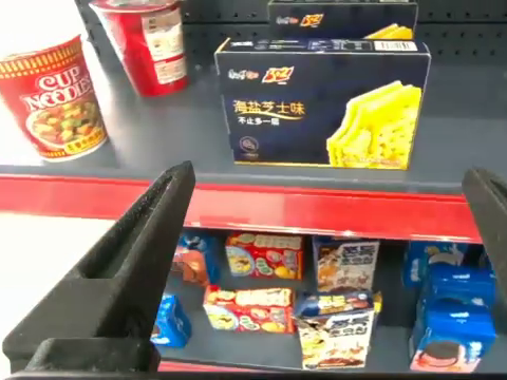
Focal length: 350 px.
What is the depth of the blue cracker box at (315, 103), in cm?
27.7
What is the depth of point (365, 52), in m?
0.248
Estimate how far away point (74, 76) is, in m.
0.320
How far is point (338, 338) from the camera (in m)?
0.514
